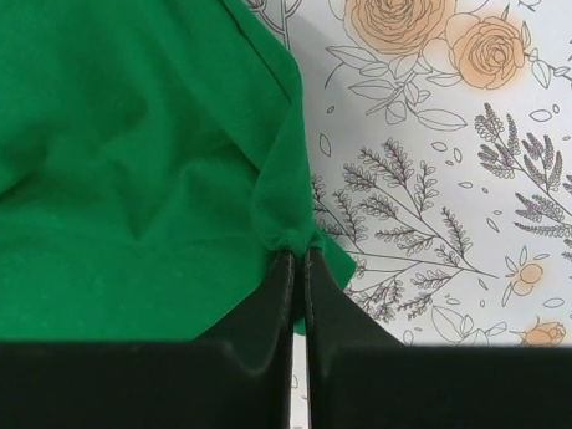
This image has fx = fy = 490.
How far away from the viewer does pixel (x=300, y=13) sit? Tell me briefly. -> Maybe 17.8 cm.
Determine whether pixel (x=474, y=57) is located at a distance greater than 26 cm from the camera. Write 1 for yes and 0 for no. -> 0
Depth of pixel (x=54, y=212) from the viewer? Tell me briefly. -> That's 19.9 cm.
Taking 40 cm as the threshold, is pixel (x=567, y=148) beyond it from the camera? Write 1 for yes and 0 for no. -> 0
